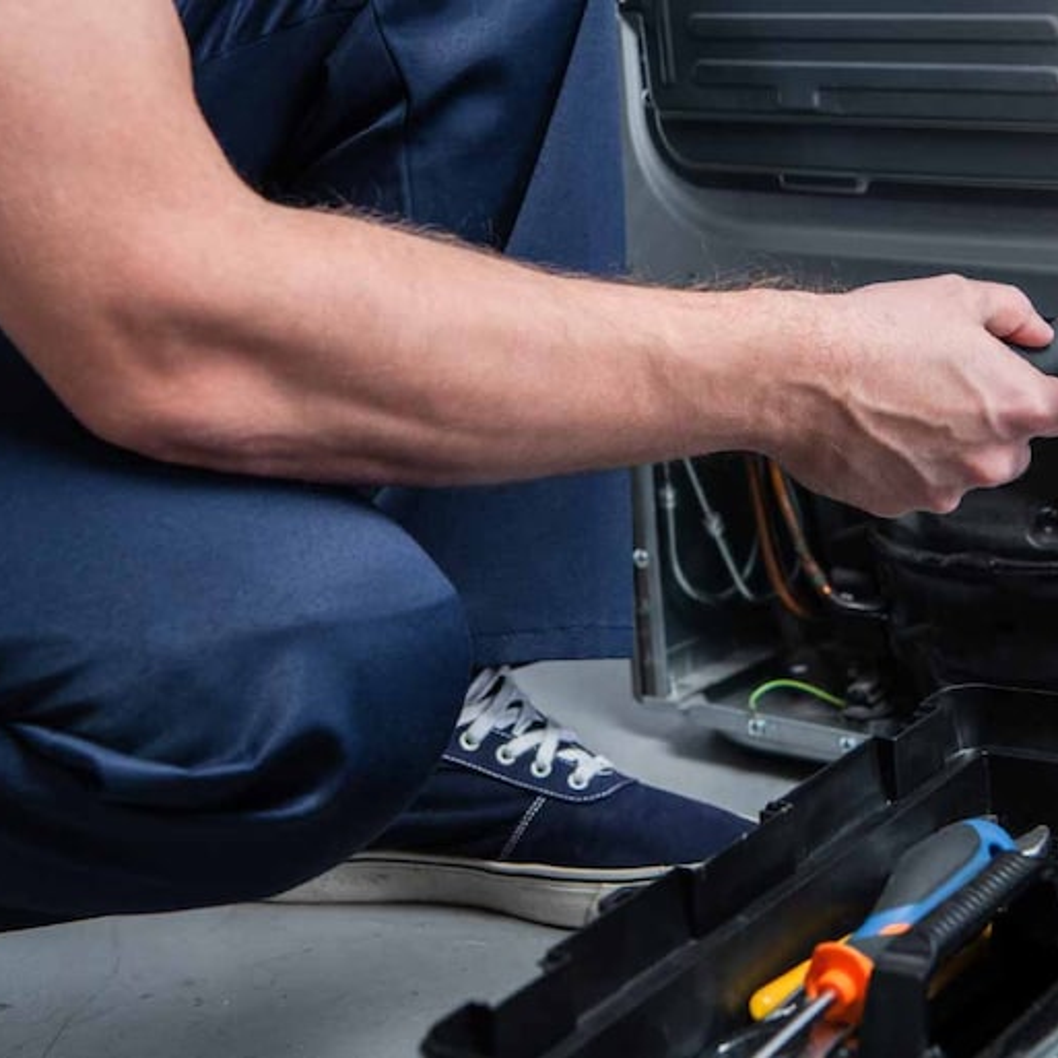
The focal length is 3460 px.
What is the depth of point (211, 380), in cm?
120.9
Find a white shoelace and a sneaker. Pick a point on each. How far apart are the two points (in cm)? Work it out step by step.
White shoelace: pixel (524, 731), depth ≈ 156.5 cm
Sneaker: pixel (526, 825), depth ≈ 154.4 cm
Offset in the image plane ≈ 4.1 cm
Depth offset = 156.5 − 154.4 = 2.1 cm
Straight-line distance = √(offset in the image plane² + depth offset²) = √(4.1² + 2.1²) = 4.6 cm
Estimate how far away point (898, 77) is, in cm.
150.5
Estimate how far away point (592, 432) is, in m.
1.28
